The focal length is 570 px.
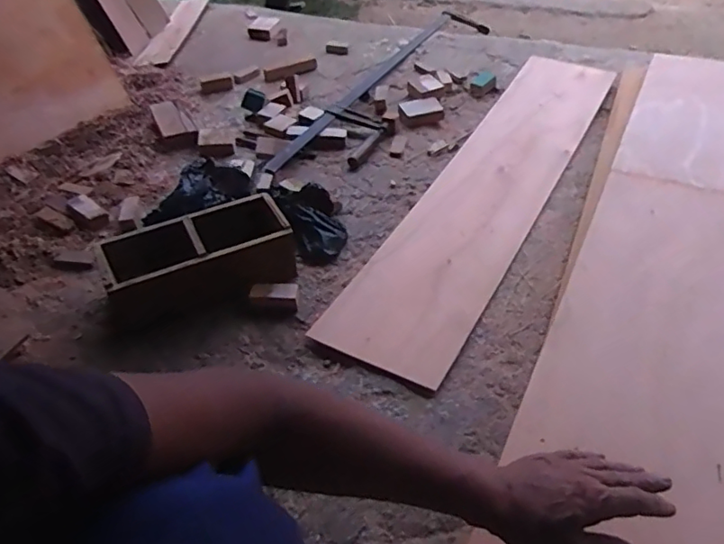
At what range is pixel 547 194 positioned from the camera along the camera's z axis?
1.130 meters

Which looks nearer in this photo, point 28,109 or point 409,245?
point 409,245

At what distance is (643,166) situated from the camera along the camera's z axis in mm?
1013

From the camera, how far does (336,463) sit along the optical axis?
15.85 inches

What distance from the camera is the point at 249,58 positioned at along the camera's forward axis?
1709 mm

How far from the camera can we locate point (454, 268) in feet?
3.261

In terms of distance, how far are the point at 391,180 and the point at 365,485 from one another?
0.855 meters

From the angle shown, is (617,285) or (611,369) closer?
(611,369)

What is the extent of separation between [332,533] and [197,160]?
2.626ft

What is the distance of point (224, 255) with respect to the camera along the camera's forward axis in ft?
2.958

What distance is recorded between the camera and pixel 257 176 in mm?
1160

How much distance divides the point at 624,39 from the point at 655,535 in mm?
1851

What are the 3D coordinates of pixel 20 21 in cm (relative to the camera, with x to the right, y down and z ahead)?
(-72.8, -53.4, 121.2)

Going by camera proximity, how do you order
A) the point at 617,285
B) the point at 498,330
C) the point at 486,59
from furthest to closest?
the point at 486,59, the point at 498,330, the point at 617,285

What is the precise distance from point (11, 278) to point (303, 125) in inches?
26.72

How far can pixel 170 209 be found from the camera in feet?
3.550

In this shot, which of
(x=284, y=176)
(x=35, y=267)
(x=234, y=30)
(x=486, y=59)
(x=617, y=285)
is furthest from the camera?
(x=234, y=30)

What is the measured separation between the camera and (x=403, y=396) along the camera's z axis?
0.809 meters

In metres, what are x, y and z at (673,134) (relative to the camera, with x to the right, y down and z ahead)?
(0.592, -0.261, 1.082)

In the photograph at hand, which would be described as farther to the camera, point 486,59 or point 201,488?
point 486,59

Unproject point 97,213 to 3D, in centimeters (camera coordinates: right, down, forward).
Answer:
(-51.0, -11.4, 109.7)

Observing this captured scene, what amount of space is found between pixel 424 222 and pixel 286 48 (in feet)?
3.012

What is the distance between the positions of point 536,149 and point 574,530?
0.935m
